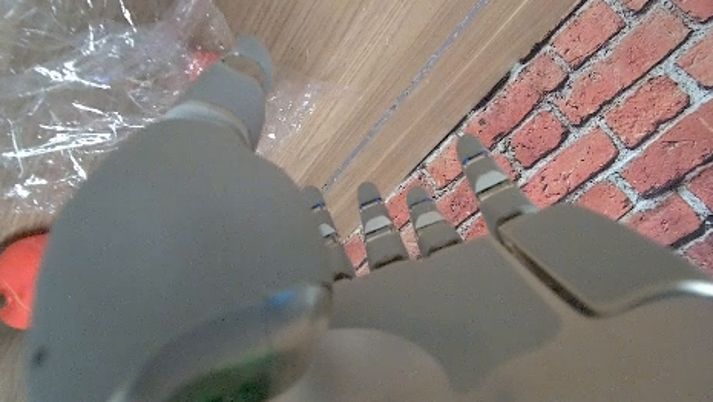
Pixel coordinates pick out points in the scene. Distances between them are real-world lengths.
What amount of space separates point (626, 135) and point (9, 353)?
31.69 inches

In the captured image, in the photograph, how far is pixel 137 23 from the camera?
17.1 centimetres

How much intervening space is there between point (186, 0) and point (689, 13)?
25.50 inches

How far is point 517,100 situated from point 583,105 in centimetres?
9.6

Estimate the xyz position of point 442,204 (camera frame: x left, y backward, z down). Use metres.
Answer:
(-0.168, -0.675, 0.006)

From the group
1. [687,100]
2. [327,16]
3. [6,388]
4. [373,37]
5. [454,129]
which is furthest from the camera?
[454,129]

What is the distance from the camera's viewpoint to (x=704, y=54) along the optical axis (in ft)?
1.556

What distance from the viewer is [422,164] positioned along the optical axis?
0.687 m

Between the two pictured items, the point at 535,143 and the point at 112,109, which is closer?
the point at 112,109

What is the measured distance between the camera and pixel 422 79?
1.371 feet

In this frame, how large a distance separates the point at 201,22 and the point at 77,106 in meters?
0.081

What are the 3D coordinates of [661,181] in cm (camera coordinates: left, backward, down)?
(-44.7, -50.9, -2.7)

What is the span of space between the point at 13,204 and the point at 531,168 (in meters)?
0.643

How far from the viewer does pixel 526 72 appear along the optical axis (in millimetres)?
583

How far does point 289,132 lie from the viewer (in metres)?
0.331

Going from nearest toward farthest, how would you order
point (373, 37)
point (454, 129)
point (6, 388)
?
point (373, 37) → point (6, 388) → point (454, 129)

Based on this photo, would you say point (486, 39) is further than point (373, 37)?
Yes

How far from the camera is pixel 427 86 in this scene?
44.3 centimetres

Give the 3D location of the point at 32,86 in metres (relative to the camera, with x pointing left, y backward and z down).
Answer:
(0.161, -0.165, -0.052)

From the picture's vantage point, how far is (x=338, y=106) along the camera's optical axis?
350mm

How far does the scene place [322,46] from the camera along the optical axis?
0.885ft

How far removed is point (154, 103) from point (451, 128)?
53.6 centimetres

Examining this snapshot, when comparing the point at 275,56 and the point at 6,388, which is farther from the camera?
the point at 6,388
